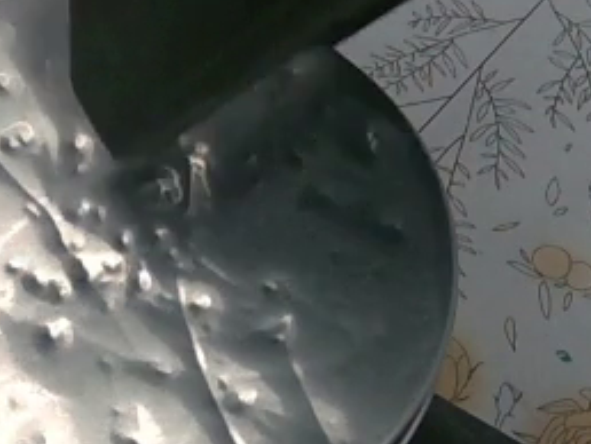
Query: Report the depth difference of pixel (x=475, y=218) with respect to pixel (x=282, y=337). In centimeters, please. Round it.
Result: ~14 cm
Query: Compute the depth of pixel (x=289, y=241) in camera coordinates. In centimeters, please. Round it.
Result: ~11 cm
Query: Quick sanity check: pixel (x=35, y=424) more than 4 cm out from the camera?
Result: yes
Query: Give an estimate of the distance between pixel (x=85, y=161) and pixel (x=285, y=262). In centimeters, please. Round it.
Result: ~3 cm
Query: How long would a straight line from pixel (x=489, y=438) to pixel (x=475, y=218) be, in centimeters? Round it.
Result: ~13 cm
Query: What depth would a depth sensor at the camera report for pixel (x=489, y=438), in centimeters? Round it.
Result: ~12 cm
Query: What's the depth to pixel (x=285, y=262), in centimeters? Round it.
Result: ~11 cm
